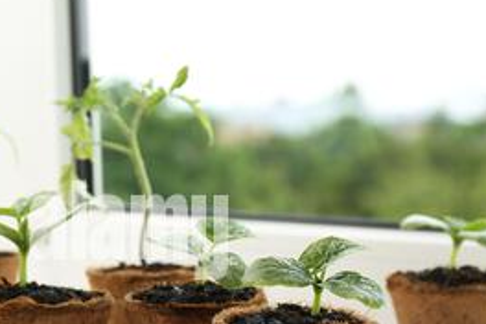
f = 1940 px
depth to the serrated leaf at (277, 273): 1017 mm
